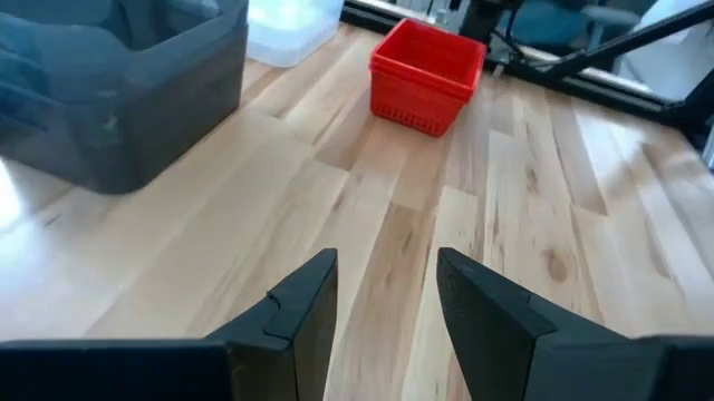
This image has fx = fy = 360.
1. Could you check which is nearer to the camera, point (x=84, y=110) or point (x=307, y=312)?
Point (x=307, y=312).
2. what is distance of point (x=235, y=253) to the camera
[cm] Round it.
Around 26cm.
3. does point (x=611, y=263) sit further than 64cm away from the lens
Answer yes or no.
No.
